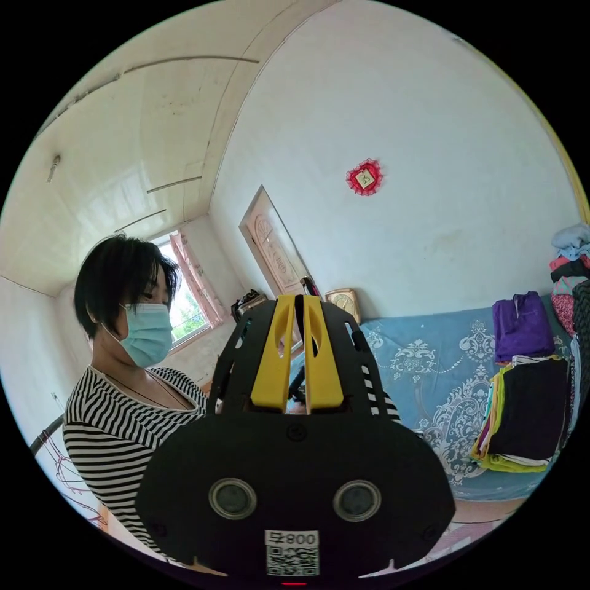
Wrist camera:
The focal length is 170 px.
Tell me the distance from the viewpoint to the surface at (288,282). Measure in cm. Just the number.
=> 255.8
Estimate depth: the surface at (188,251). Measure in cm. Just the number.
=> 319.0
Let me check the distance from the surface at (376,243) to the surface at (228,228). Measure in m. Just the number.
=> 2.866
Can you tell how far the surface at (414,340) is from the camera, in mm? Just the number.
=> 992
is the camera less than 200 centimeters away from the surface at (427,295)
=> Yes
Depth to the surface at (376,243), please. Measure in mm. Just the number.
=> 1232
